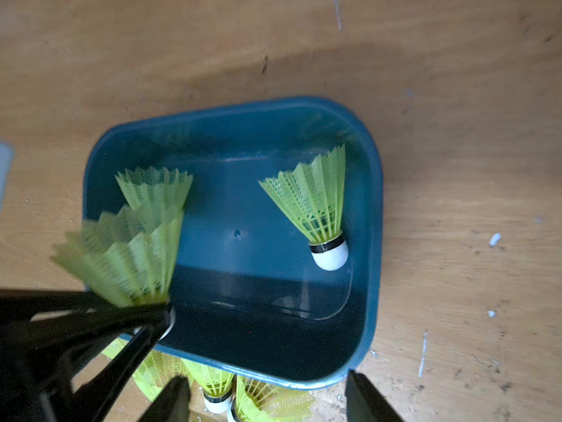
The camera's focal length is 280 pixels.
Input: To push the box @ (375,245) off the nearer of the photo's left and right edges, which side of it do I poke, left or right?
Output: left
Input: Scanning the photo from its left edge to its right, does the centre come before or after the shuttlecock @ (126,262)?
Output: after
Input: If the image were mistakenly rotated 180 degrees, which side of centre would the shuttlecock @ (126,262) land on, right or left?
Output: right
